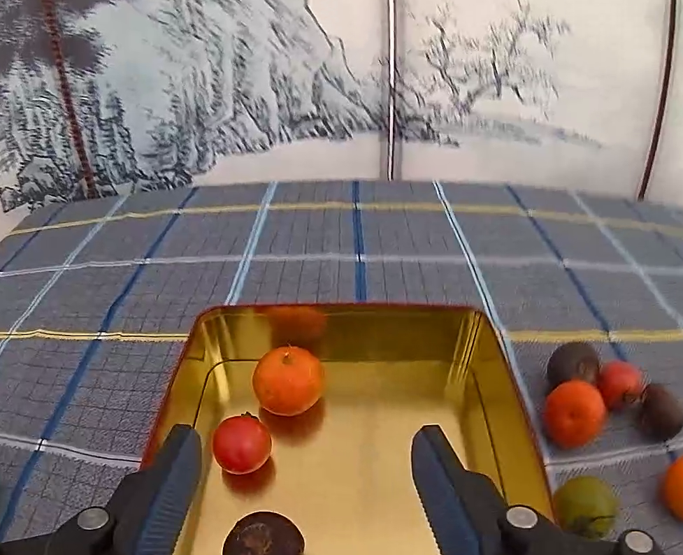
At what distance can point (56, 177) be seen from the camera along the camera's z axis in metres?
0.596

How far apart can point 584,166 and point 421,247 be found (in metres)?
0.456

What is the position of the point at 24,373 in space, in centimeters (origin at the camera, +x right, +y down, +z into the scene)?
(-24.7, 6.9, 26.3)

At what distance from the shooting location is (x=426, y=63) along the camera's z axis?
58.1cm

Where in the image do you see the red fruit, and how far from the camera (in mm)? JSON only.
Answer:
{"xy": [242, 444], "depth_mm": 196}

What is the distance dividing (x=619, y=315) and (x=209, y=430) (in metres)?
0.346

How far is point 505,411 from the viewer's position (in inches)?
8.16

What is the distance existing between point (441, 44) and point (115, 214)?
1.684 feet

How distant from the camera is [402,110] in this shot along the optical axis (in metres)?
0.624

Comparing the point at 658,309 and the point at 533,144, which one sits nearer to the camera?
the point at 658,309

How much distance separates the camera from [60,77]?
0.503 meters

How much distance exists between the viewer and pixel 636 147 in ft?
2.037

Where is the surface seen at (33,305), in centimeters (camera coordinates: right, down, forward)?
(-29.3, 2.0, 33.5)

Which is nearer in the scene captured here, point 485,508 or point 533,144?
point 485,508

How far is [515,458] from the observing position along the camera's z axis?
0.188 m

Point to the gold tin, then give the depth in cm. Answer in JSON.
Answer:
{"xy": [510, 407], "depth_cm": 20.2}

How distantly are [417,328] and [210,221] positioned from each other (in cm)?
28.8

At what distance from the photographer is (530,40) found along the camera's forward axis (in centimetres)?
54.4

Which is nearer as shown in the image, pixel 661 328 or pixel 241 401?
pixel 241 401
